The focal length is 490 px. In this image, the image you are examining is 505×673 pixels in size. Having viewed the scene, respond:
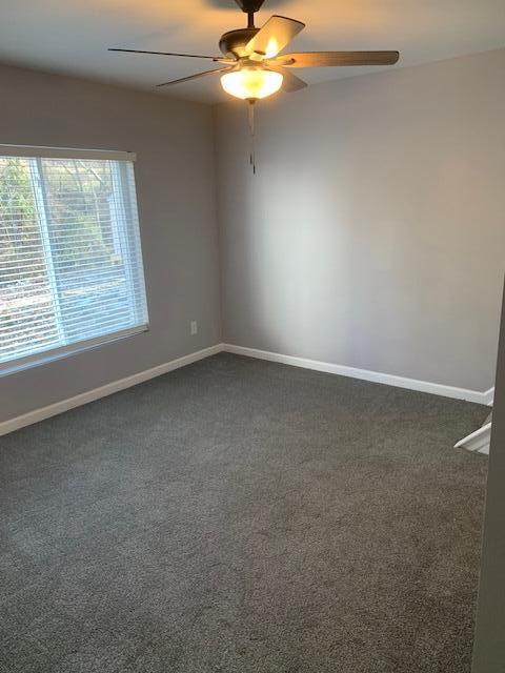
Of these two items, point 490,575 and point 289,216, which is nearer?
point 490,575

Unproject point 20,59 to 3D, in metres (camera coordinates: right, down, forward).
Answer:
(-1.38, -1.64, 2.88)

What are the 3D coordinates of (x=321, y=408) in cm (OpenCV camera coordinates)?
(51, 53, 360)

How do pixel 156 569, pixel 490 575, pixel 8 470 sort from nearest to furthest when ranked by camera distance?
pixel 490 575
pixel 156 569
pixel 8 470

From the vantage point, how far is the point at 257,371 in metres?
4.39

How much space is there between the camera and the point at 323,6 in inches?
87.4

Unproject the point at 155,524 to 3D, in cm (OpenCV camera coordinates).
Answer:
(-47, 91, 236)

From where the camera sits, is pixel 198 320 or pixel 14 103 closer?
pixel 14 103

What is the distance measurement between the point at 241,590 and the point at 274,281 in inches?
117

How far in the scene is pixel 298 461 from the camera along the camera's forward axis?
288 cm

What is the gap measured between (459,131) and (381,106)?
606 mm

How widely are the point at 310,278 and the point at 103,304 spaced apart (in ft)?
5.74

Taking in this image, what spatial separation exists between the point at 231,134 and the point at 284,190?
2.57 ft

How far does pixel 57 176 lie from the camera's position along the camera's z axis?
3.42 meters

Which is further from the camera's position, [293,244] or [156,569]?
[293,244]

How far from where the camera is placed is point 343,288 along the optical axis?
4066 millimetres

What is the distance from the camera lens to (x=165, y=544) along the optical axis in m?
2.22

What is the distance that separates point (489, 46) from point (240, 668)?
3508 mm

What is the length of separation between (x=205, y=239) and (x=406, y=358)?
2142 mm

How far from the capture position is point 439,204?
344 centimetres

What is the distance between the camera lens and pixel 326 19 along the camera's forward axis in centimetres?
238

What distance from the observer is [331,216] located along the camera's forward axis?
13.0 ft

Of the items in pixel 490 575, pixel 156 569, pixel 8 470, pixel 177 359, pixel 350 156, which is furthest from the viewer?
pixel 177 359
